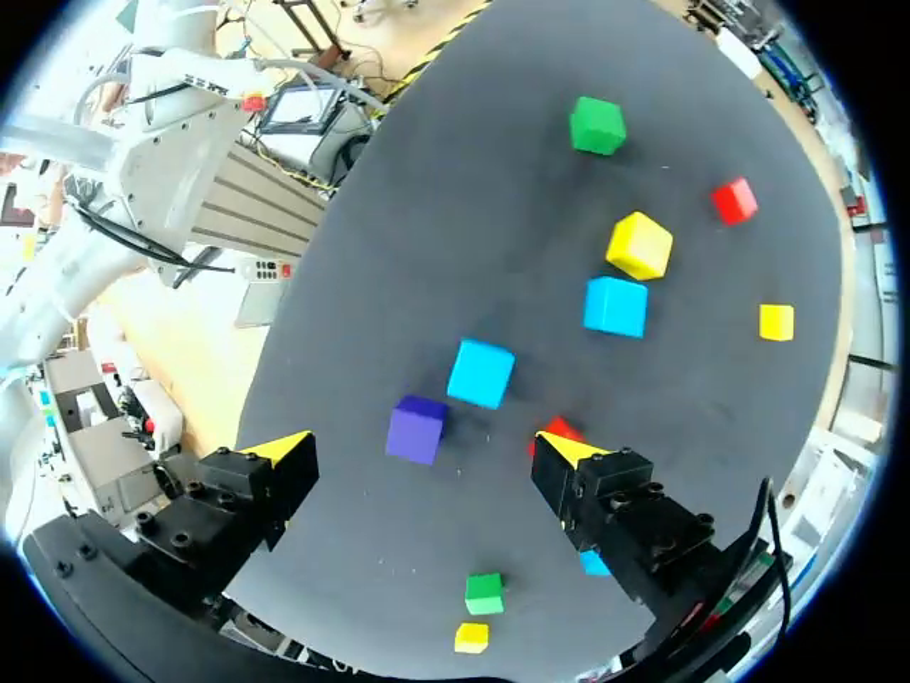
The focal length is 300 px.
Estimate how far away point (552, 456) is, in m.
0.09
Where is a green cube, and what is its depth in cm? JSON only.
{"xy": [599, 127], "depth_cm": 13.6}
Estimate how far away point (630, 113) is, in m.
0.15
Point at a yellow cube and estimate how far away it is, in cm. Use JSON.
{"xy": [640, 248], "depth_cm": 13.8}
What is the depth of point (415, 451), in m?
0.16
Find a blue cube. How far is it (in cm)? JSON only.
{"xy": [478, 380], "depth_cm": 15.6}
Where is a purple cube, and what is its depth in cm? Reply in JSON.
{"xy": [418, 419], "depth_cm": 16.2}
